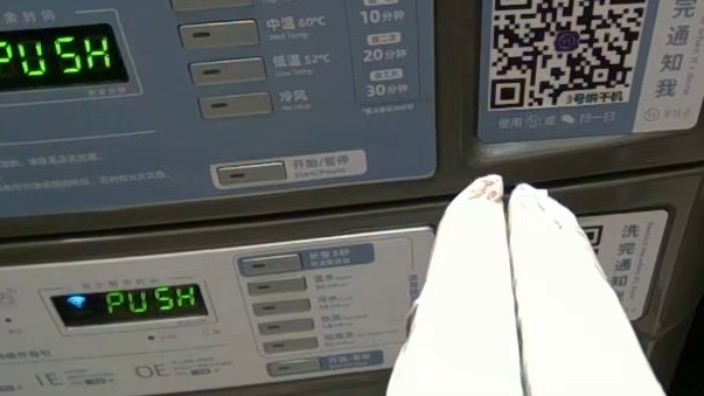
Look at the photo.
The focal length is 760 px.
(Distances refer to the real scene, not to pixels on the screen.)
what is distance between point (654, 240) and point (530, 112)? About 12 cm.
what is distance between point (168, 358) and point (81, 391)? About 6 cm.
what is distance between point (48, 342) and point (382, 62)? About 24 cm.
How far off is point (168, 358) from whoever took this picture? 42 cm from the camera.
